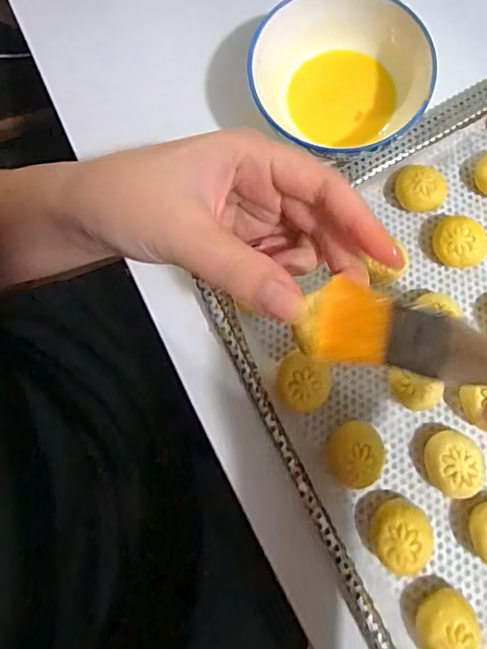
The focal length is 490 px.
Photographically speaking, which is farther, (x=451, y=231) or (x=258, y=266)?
(x=451, y=231)

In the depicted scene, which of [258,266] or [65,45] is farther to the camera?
[65,45]

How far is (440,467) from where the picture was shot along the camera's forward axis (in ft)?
0.918

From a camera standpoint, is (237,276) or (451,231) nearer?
(237,276)

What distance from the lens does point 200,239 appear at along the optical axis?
0.189 metres

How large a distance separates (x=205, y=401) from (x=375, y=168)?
0.175m

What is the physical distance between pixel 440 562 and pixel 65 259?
253 millimetres

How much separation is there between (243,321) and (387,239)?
0.147 meters

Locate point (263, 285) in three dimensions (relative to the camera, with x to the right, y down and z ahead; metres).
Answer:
(0.008, -0.016, 0.184)

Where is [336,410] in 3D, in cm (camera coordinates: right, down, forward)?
(5.7, 4.4, 30.9)

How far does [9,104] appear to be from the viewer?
1.821 feet

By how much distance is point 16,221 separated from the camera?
0.853ft

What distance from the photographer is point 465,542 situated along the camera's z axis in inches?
11.65

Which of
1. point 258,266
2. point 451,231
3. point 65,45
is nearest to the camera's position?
point 258,266

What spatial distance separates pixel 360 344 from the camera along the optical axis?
0.575 feet

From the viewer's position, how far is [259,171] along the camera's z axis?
7.80 inches

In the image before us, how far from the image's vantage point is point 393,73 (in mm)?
293

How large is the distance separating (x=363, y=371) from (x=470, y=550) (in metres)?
0.103

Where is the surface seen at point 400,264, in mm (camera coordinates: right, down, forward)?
(61, -23, 187)

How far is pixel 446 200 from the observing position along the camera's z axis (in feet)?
0.976

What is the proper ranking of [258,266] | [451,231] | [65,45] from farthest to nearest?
[65,45], [451,231], [258,266]

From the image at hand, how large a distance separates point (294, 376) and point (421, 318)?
0.458ft
